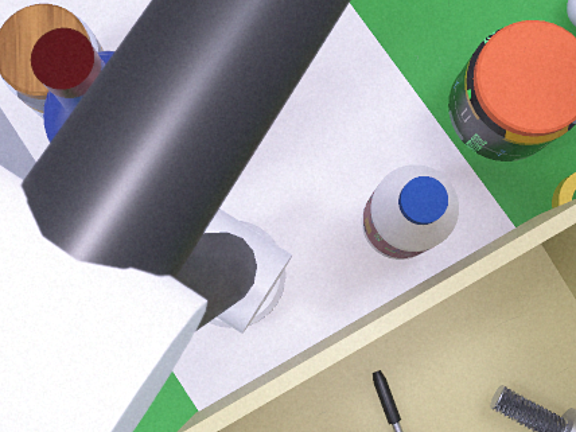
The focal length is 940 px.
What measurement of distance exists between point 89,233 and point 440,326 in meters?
0.532

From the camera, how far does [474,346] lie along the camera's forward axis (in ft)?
2.352

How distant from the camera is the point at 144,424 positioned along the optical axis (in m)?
0.712

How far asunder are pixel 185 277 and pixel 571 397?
1.529 feet

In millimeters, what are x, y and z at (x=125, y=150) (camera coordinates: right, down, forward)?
(-39, -16, 224)

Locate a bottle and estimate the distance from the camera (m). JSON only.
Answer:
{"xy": [409, 211], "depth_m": 0.597}

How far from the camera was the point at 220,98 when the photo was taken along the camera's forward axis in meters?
0.232

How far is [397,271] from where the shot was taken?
0.724 meters

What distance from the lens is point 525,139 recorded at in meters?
0.655

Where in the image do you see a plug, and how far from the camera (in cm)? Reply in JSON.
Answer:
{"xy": [390, 412], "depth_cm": 70.1}

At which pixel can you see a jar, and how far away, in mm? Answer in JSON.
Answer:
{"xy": [521, 90], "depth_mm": 640}

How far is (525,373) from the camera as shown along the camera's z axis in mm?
715

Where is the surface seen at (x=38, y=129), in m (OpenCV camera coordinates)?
(-0.197, -0.068, 0.735)

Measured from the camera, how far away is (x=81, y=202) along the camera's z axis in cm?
22.0

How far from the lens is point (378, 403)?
0.712 meters
